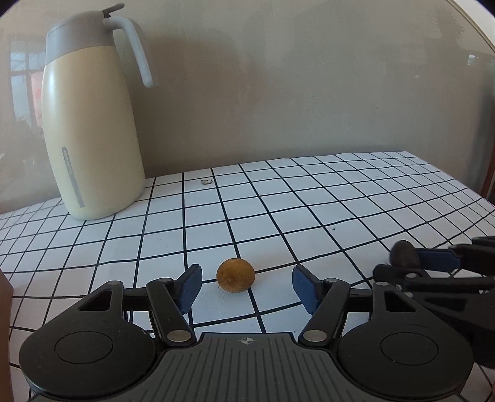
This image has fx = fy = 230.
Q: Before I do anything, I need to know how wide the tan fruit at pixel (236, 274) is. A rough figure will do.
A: 3 cm, roughly.
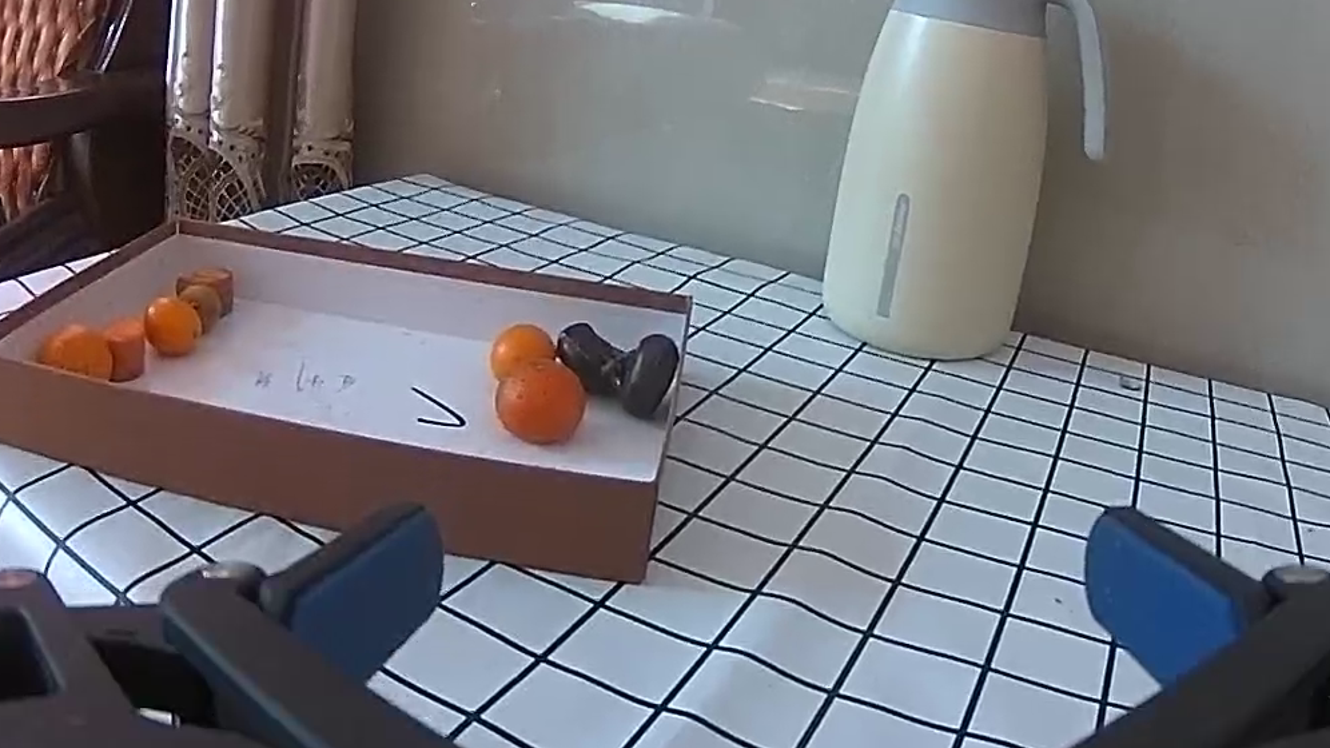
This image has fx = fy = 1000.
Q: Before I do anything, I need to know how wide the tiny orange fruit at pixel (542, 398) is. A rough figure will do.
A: 4 cm, roughly.
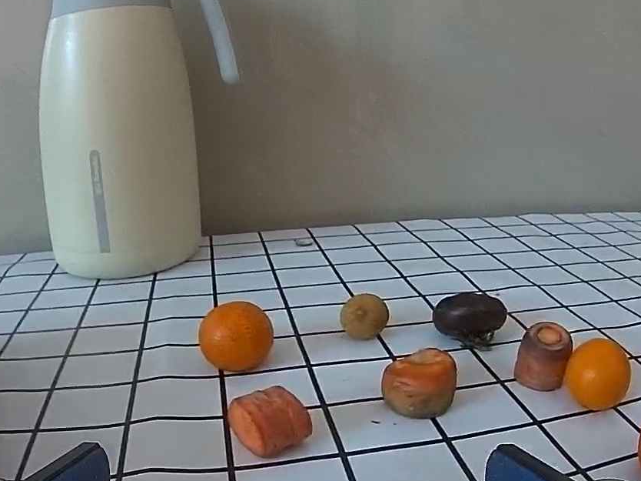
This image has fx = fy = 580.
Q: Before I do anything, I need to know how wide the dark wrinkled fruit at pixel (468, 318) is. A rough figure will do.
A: 4 cm, roughly.
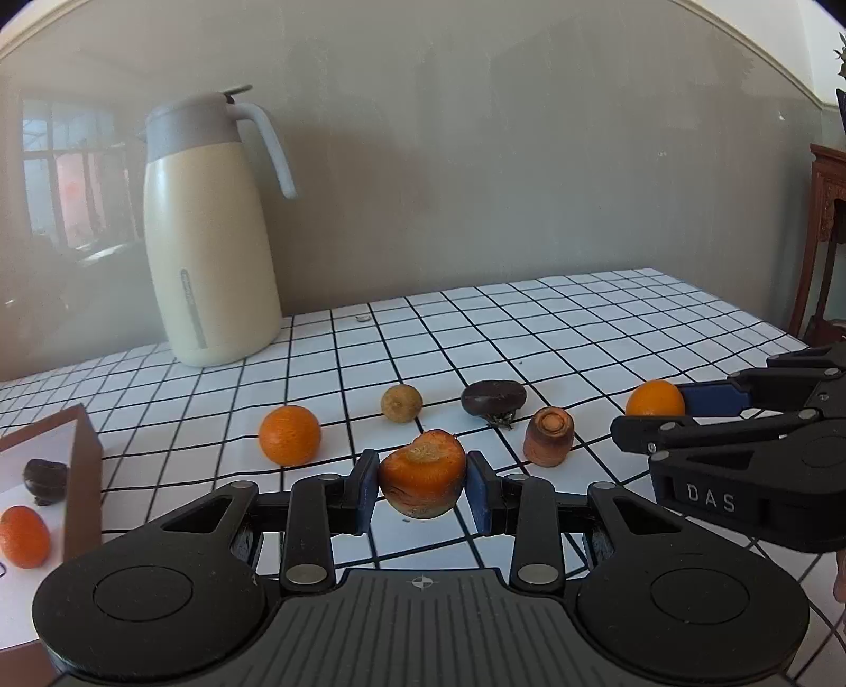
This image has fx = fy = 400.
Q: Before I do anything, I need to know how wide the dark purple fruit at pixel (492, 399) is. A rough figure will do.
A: 4 cm, roughly.
